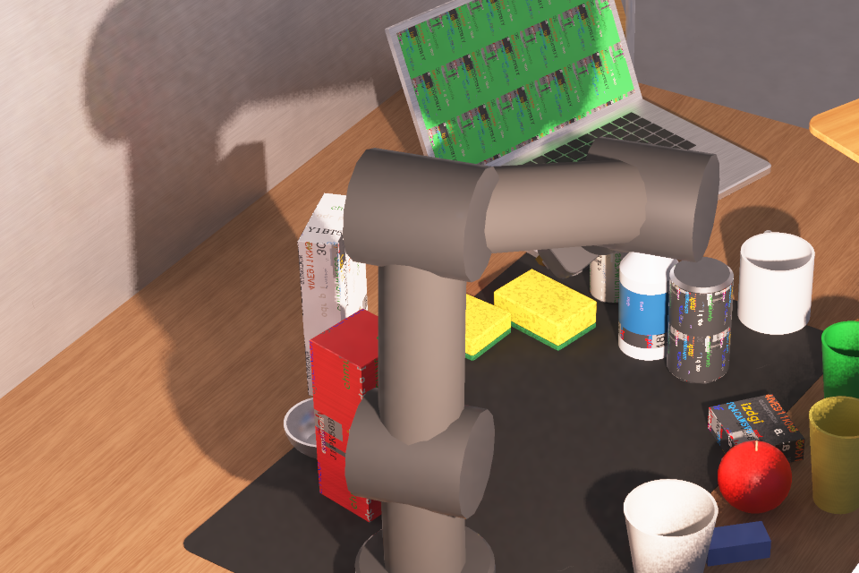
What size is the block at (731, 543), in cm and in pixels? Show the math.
Actual size ≈ 5.8 cm
Opposite edges: (710, 547), (769, 538)
Apparent size = √((769 - 710)² + (547 - 538)²) = 60 px
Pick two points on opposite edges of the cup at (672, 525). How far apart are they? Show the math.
Actual size ≈ 8.0 cm
Opposite edges: (626, 525), (714, 525)
Apparent size = 714 - 626 = 88 px
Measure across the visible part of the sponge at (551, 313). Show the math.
Actual size ≈ 10.7 cm
Opposite edges: (501, 287), (588, 332)
Apparent size = √((588 - 501)² + (332 - 287)²) = 98 px
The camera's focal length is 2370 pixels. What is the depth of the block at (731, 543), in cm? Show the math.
Depth = focal length · actual size / apparent size = 2370 · 5.8 / 60 = 229.1 cm
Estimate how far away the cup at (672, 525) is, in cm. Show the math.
Depth = focal length · actual size / apparent size = 2370 · 8.0 / 88 = 215.5 cm
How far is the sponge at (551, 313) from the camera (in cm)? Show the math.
Depth = focal length · actual size / apparent size = 2370 · 10.7 / 98 = 258.8 cm
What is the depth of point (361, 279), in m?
2.496
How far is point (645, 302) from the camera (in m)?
2.491
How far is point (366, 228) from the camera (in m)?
2.001
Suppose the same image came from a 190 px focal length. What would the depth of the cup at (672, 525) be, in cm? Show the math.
Depth = focal length · actual size / apparent size = 190 · 8.0 / 88 = 17.3 cm
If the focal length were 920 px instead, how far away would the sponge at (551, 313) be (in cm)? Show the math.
Depth = focal length · actual size / apparent size = 920 · 10.7 / 98 = 100.4 cm
